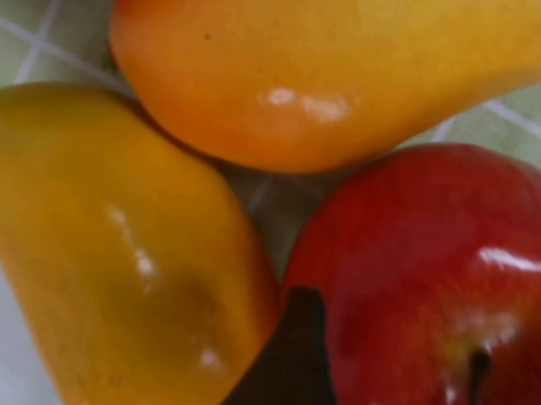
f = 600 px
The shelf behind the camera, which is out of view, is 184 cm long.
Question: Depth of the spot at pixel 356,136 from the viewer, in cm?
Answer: 13.7

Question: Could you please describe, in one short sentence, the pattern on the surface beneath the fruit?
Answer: The surface has pale lines crossing over a greenish background.

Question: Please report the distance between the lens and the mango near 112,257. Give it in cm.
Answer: 14.5

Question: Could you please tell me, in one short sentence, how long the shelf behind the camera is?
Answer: The shelf behind the camera is 184 cm long.

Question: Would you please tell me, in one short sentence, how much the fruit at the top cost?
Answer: I'm sorry, but the photo can't tell me what the fruit cost.

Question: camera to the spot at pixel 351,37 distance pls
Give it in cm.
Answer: 12.6

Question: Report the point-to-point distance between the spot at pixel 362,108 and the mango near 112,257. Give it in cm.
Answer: 6.9

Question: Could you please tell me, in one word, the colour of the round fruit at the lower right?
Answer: Red

